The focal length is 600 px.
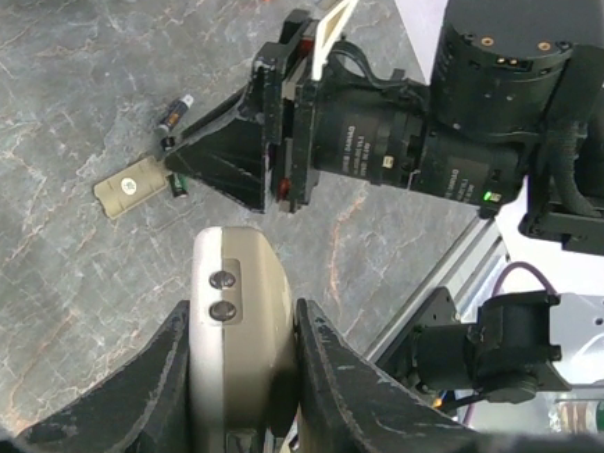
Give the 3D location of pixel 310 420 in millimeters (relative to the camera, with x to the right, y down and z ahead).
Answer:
(1, 33, 102)

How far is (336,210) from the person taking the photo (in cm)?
56.6

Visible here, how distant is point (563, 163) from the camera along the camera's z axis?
0.946 feet

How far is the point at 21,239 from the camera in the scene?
1.068ft

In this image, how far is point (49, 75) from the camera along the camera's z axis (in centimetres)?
36.0

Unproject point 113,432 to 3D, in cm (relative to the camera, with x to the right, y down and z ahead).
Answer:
(-2.3, 2.5, 7.2)

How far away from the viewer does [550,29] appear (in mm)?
253

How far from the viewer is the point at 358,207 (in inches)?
23.41

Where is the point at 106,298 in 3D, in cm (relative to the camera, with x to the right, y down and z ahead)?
(-12.1, 4.4, 36.0)

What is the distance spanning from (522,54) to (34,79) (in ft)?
0.890

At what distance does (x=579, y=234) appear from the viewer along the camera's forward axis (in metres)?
0.303

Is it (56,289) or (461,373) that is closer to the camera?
(56,289)

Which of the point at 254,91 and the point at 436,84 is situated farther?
the point at 254,91

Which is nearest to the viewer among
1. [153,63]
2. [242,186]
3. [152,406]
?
[152,406]

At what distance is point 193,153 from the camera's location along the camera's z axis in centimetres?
37.0

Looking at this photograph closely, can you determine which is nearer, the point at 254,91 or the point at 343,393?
the point at 343,393

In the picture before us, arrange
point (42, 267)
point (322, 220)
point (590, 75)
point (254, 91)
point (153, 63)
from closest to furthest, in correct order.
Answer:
1. point (590, 75)
2. point (254, 91)
3. point (42, 267)
4. point (153, 63)
5. point (322, 220)

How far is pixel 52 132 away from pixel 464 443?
1.182 ft

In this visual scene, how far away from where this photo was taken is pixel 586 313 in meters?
0.493

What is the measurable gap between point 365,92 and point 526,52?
86mm

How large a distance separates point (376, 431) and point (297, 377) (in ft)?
0.151

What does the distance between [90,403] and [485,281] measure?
2.456ft

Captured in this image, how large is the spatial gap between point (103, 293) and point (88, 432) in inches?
11.97
